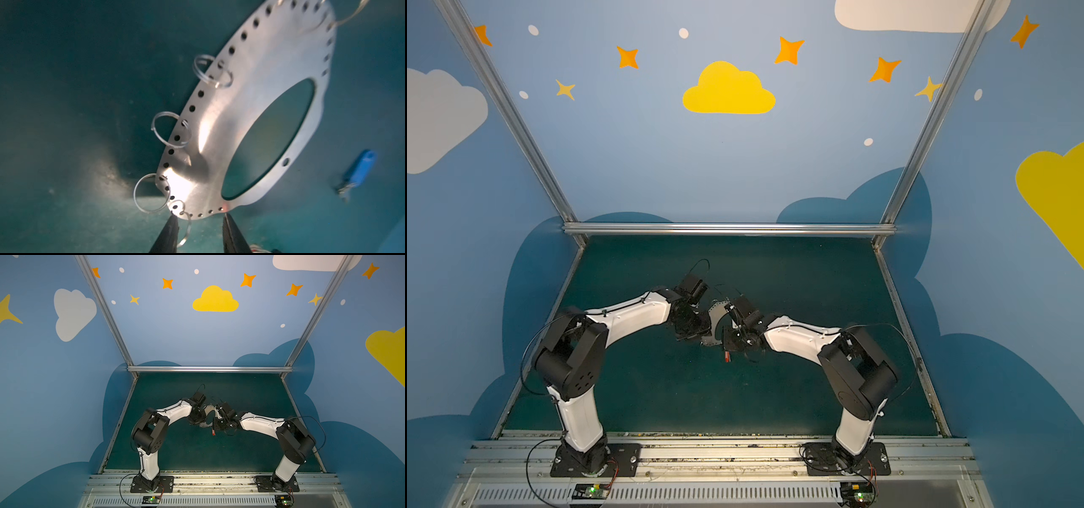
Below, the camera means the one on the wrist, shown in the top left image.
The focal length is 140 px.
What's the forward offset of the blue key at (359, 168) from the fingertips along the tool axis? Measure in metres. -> 0.086 metres
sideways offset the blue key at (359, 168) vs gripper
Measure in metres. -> right 0.212 metres
